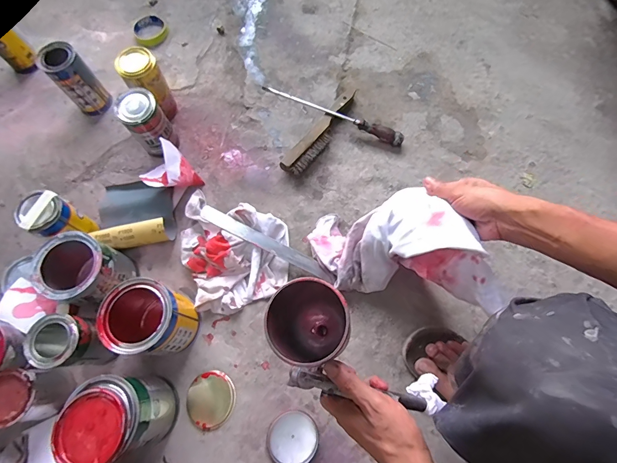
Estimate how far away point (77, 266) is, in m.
0.529
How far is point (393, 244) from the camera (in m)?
0.464
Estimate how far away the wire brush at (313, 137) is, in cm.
72.5
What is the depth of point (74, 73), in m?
0.676
